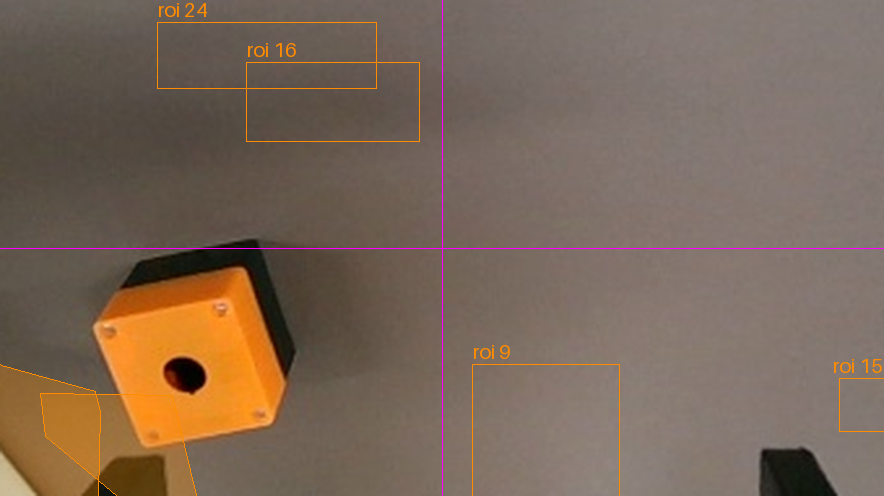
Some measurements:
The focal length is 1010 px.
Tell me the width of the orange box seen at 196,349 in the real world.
Around 9.3 centimetres, I'd say.
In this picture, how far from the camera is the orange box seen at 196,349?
Estimated at 50.7 centimetres.
